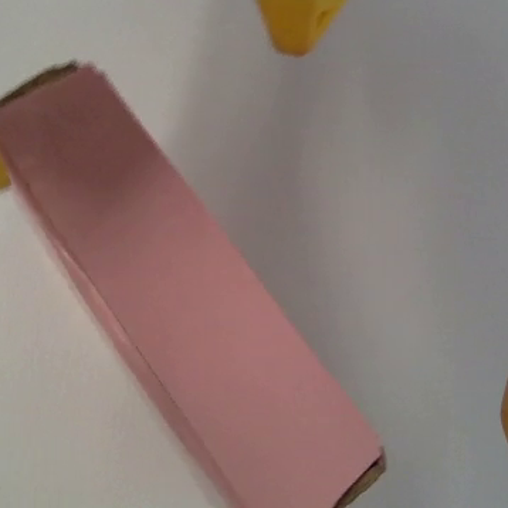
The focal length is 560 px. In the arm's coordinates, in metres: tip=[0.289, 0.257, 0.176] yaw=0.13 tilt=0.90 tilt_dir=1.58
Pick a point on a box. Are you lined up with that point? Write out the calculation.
Box: at (185, 290)
Where the gripper would land if lowered straight down: (203, 401)
Offset right in the picture ≈ -0.005 m
Offset up in the picture ≈ 0.028 m
Picture right, in the arm's axes = (cos(yaw), sin(yaw)) = (cos(0.13), sin(0.13)) = (0.992, 0.130)
Picture up, in the arm's axes = (-sin(yaw), cos(yaw)) = (-0.130, 0.992)
Move = offset right · picture right + offset up · picture up = -0.005 · (0.992, 0.130) + 0.028 · (-0.130, 0.992) = (-0.009, 0.027) m
New position = tip + move = (0.289, 0.257) + (-0.009, 0.027) = (0.280, 0.284) m
Length of the move = √((-0.009)² + 0.027²) = 0.028 m
Lined up (within 0.02 m)? 0.028 ≥ 0.02, so no
